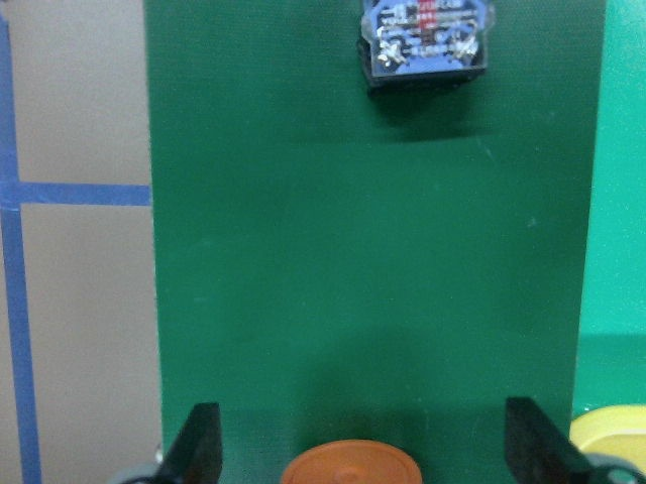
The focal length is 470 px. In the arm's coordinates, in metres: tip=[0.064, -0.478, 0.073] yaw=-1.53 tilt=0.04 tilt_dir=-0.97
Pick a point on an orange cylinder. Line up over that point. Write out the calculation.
Orange cylinder: at (347, 466)
Where the gripper would land: (357, 400)
Error right in the picture ≈ -0.004 m
Error up in the picture ≈ -0.022 m
Picture right, in the arm's axes = (cos(yaw), sin(yaw)) = (cos(-1.53), sin(-1.53)) = (0.041, -0.999)
Picture up, in the arm's axes = (-sin(yaw), cos(yaw)) = (0.999, 0.041)
Move = error right × picture right + error up × picture up = -0.004 × (0.041, -0.999) + (-0.022) × (0.999, 0.041) = (-0.022, 0.003) m
Target = tip + move = (0.064, -0.478) + (-0.022, 0.003) = (0.042, -0.475) m
Length of the move = √((-0.022)² + 0.003²) = 0.022 m
Lined up before the move (within 0.02 m)? 0.022 ≥ 0.02, so no
